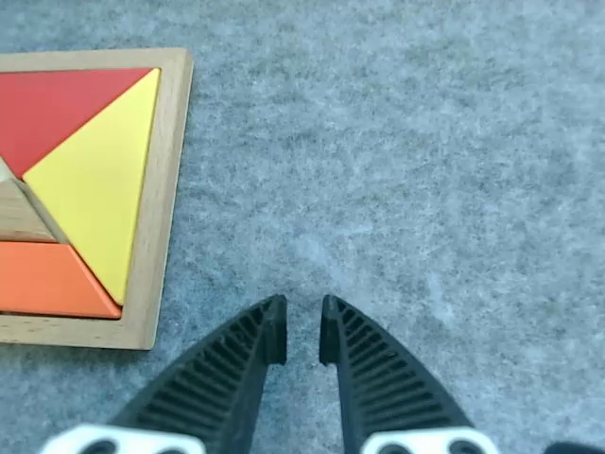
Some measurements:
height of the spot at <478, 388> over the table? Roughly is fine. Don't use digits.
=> zero inches
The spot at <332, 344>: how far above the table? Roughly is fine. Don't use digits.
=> one inch
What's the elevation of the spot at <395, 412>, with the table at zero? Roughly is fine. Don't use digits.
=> two inches
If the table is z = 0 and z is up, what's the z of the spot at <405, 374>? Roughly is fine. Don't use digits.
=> two inches
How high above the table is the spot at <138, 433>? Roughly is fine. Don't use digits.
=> three inches
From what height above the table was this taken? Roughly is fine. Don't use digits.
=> six inches
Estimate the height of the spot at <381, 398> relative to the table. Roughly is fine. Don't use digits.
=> two inches
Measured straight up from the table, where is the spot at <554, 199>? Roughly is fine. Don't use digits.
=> zero inches
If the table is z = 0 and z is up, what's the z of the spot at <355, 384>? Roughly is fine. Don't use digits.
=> two inches
